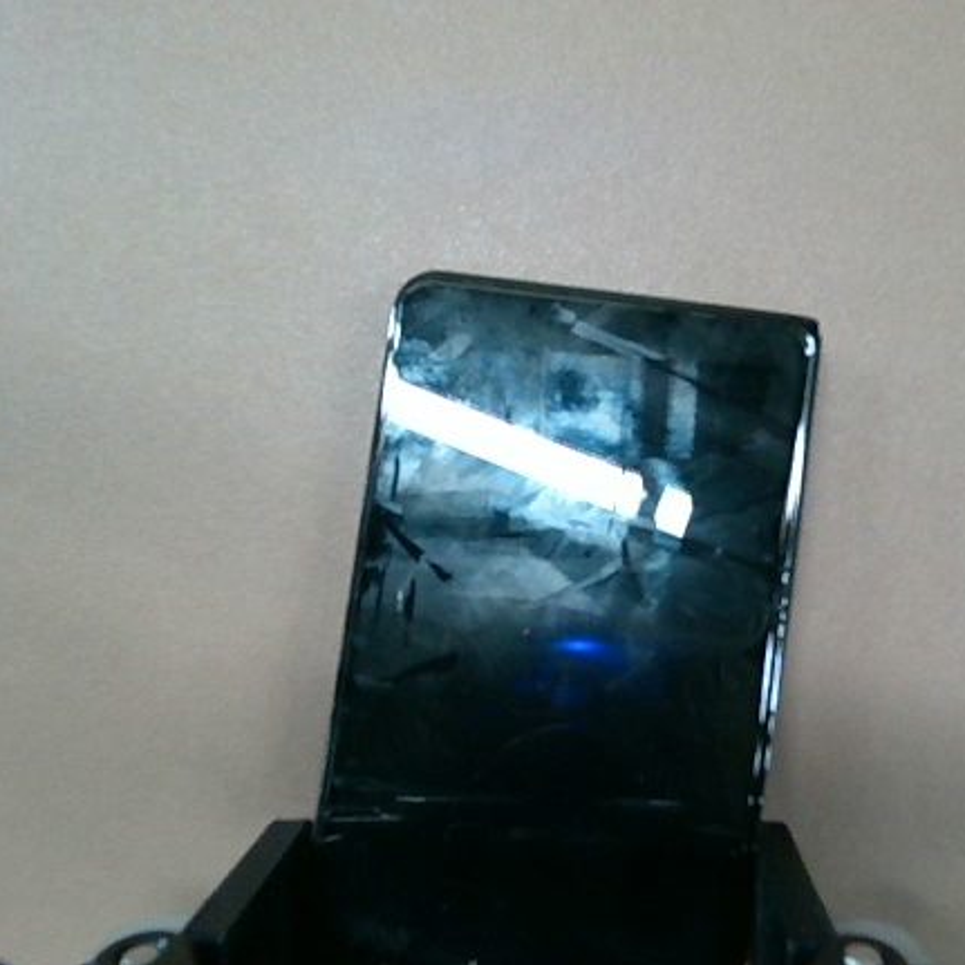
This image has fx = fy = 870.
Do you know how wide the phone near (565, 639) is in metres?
0.070 meters

